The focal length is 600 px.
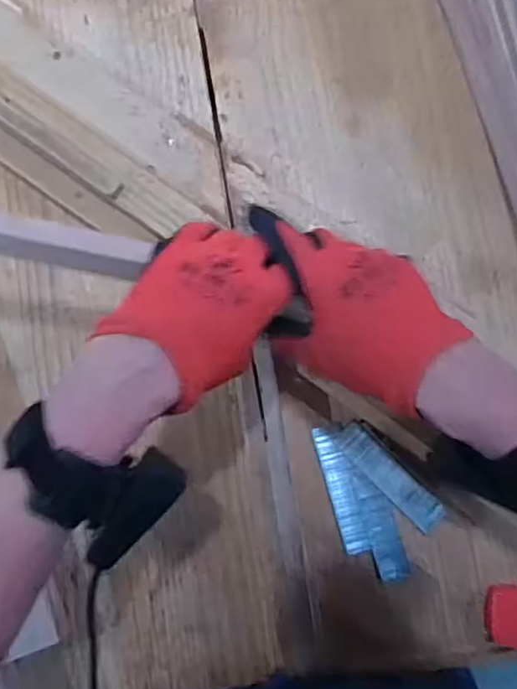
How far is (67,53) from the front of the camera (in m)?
0.586

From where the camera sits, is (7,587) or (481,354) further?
(481,354)

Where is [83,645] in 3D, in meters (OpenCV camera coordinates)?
(-0.162, 0.277, 0.562)

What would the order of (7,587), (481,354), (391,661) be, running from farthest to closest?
(391,661) > (481,354) > (7,587)

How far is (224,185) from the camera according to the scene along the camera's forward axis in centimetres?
56.3

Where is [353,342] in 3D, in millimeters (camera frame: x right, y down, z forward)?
(55, -2, 354)

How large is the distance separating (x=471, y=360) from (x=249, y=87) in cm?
37.9

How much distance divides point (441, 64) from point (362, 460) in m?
0.389

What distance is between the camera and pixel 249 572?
1.850ft

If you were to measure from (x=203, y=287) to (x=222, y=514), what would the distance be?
0.969ft

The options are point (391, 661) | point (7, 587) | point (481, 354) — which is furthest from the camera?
point (391, 661)

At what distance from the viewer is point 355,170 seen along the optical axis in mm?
580

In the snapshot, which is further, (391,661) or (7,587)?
(391,661)

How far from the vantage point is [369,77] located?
1.919ft

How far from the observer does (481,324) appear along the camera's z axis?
1.858 feet

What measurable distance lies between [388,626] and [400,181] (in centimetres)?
40.8

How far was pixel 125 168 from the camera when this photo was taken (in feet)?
1.789

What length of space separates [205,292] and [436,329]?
0.449 ft

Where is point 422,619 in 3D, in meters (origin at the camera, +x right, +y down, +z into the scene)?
(0.145, 0.244, 0.551)

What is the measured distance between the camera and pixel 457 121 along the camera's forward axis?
0.573 m

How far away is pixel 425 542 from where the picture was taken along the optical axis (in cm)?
55.5

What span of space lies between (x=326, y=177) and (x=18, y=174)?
0.307 meters
